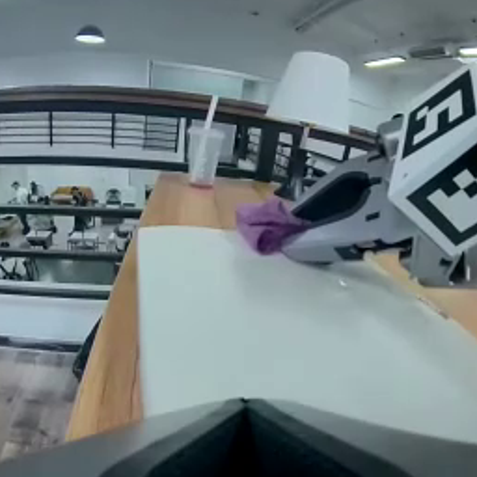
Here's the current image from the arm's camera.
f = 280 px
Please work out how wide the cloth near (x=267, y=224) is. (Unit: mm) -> 50
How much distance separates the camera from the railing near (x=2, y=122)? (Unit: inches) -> 181.9
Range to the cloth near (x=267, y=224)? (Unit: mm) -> 254
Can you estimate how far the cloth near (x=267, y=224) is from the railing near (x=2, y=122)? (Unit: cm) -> 732.5
